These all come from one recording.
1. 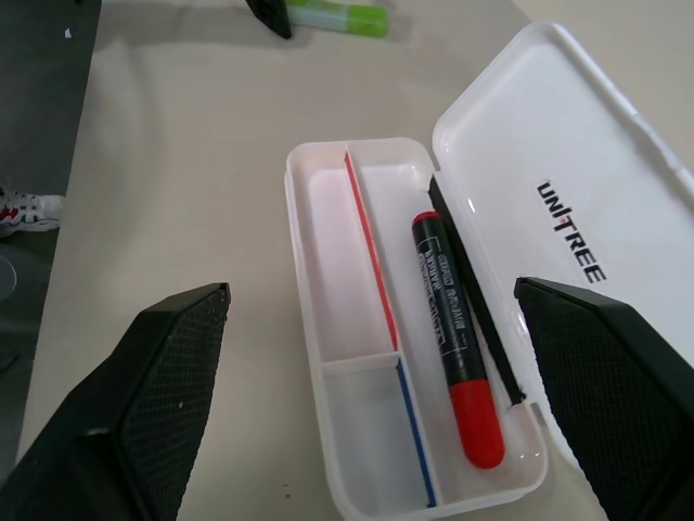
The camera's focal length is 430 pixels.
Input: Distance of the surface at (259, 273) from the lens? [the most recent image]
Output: 8.9 inches
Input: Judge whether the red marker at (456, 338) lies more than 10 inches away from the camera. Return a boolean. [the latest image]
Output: False
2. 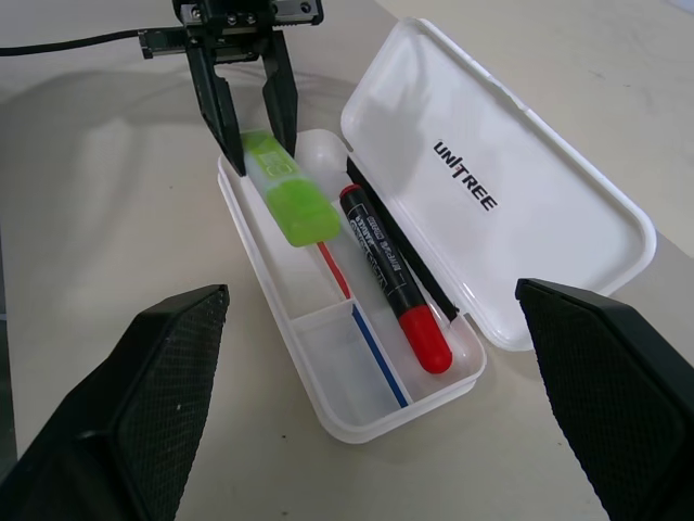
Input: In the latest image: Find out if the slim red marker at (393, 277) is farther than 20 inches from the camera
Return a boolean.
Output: False
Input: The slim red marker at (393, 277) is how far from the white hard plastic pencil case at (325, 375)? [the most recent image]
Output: 2.5 inches
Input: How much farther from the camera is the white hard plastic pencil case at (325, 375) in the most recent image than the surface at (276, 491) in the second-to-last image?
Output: 1.8 inches
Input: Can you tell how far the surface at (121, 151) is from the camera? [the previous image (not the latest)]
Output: 10.5 inches
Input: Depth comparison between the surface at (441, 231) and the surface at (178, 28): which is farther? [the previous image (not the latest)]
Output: The surface at (178, 28)
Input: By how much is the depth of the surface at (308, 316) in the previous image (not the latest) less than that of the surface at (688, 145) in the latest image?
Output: 5.8 inches
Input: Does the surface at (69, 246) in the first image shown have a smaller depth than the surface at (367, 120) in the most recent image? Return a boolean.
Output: True
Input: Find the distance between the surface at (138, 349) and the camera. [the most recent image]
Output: 2.6 inches
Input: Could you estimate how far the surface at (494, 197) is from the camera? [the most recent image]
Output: 8.9 inches
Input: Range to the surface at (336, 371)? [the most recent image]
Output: 8.5 inches
